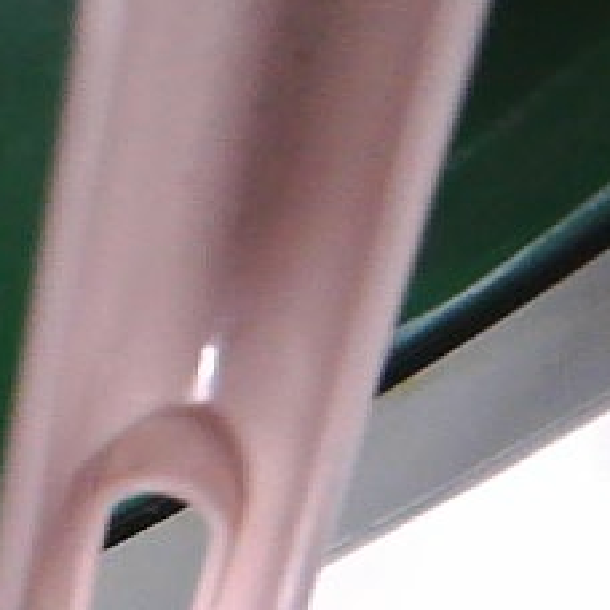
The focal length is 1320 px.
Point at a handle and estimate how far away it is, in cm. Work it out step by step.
Position in the image: (271, 52)
Edges: (31, 334), (361, 428)
Apparent size = sqrt((361 - 31)^2 + (428 - 334)^2) = 343 px
True size ≈ 3.1 cm
Distance = focal length * true size / apparent size = 1320 * 3.1 / 343 = 11.9 cm
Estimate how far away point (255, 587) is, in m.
0.132
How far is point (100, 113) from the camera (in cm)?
10.8
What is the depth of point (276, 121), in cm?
11.3
